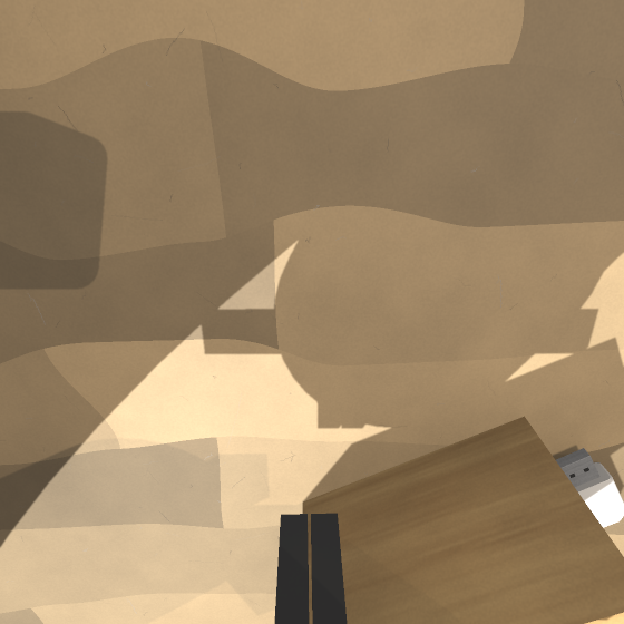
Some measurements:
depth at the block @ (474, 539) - 13 centimeters.
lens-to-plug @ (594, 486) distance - 16 centimeters.
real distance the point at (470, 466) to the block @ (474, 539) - 3 centimeters.
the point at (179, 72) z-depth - 12 centimeters.
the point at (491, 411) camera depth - 16 centimeters.
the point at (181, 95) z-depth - 12 centimeters.
